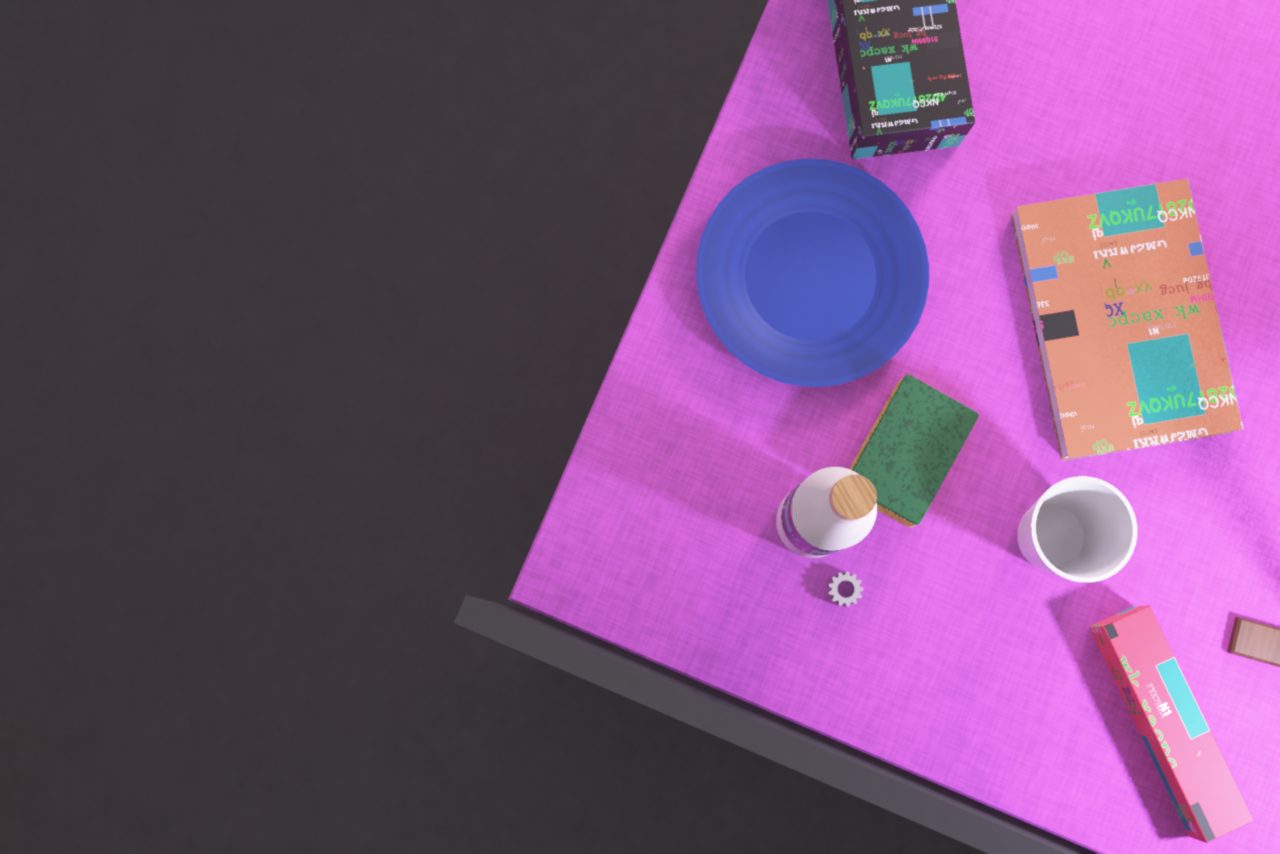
Give the depth of the gear seen at (854, 589) relative to the camera.
[A] 1.77 m
[B] 0.89 m
[C] 1.25 m
C

Next, the distance between the plate seen at (812, 272) and the gear seen at (854, 589).
[A] 0.26 m
[B] 0.50 m
A

Depth to the plate seen at (812, 272), please.
[A] 0.64 m
[B] 0.45 m
[C] 1.30 m
[D] 0.91 m
C

The point at (239, 224) or the cup seen at (1079, 530), farther from camera?
[A] the cup seen at (1079, 530)
[B] the point at (239, 224)
B

How far is it from the sponge seen at (913, 448) over to the cup seen at (1079, 530)?
[A] 0.57 m
[B] 0.37 m
[C] 0.16 m
[D] 0.24 m
C

How far does the camera sit from the point at (619, 141)?
[A] 2.27 m
[B] 3.68 m
[C] 5.95 m
A

what depth is the sponge seen at (913, 448) at
[A] 2.08 m
[B] 1.24 m
[C] 0.75 m
B

